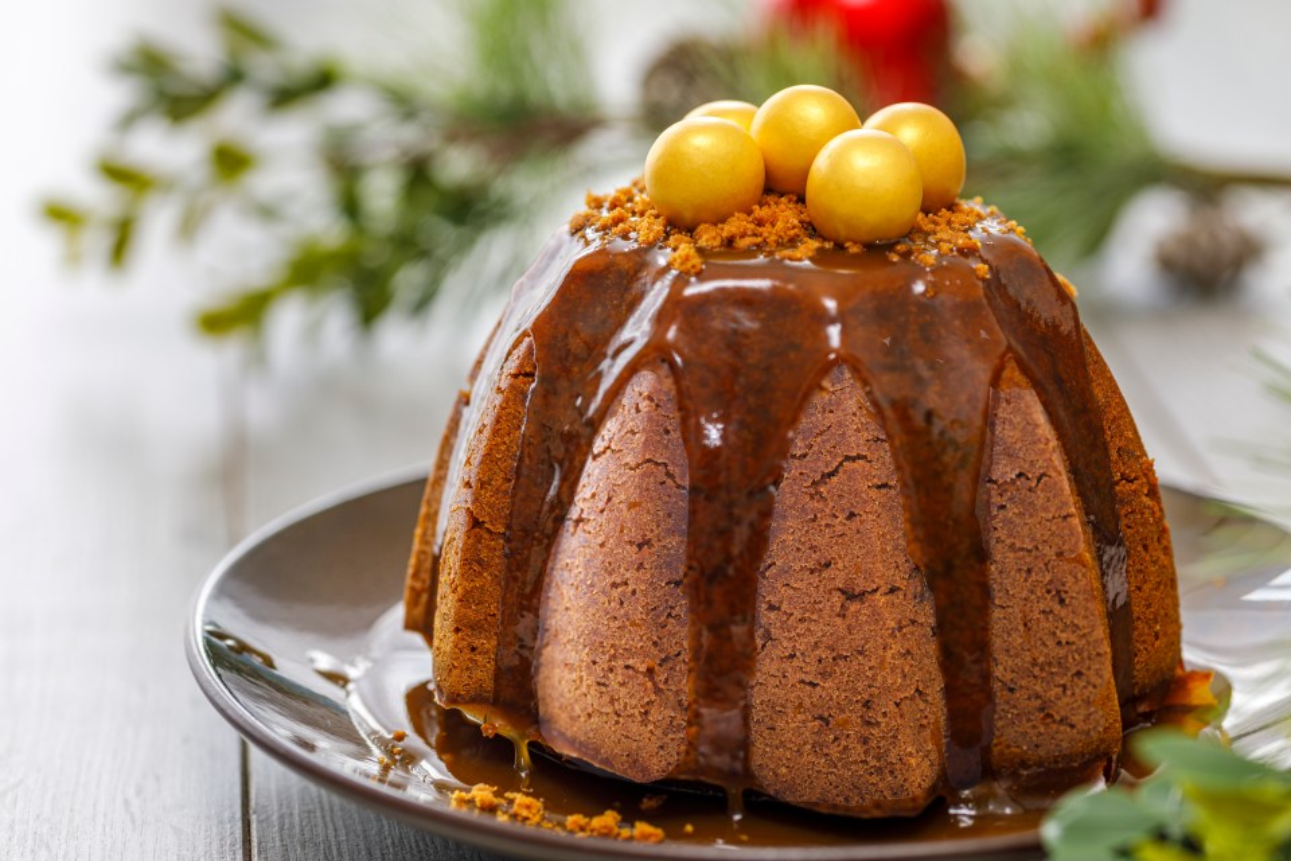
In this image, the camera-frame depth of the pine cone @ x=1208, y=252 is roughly 807 millimetres.
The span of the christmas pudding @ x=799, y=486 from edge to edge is 127 millimetres.
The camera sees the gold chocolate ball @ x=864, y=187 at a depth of 439 millimetres.
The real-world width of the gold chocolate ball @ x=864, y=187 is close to 20 millimetres.
